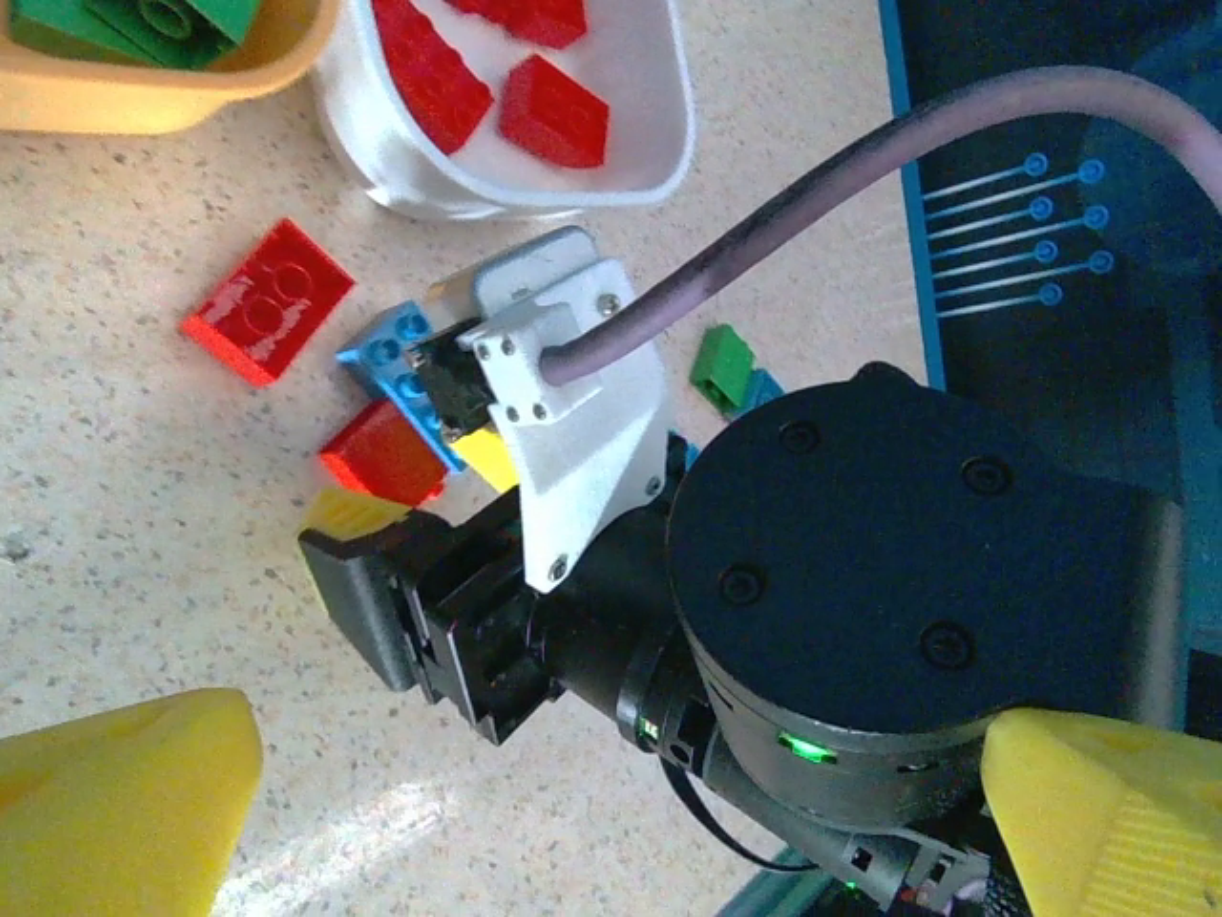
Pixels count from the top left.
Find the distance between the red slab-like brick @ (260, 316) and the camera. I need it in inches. The depth is 9.6 in.
